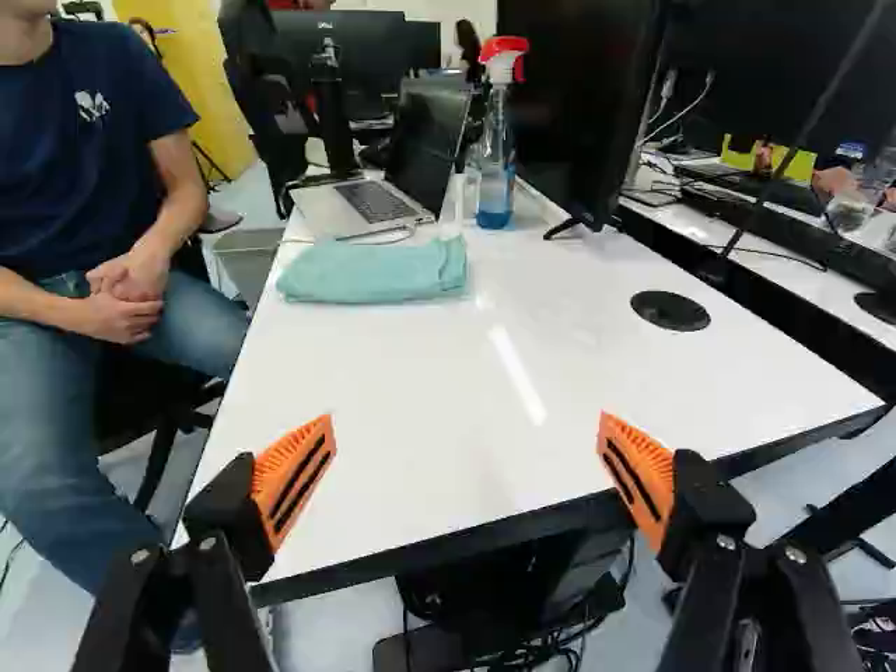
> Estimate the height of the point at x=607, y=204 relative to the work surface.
3.0 in.
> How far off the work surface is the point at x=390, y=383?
0.0 in.
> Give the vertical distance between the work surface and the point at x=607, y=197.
3.4 in.
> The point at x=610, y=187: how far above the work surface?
3.9 in.
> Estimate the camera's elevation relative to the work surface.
8.7 in.
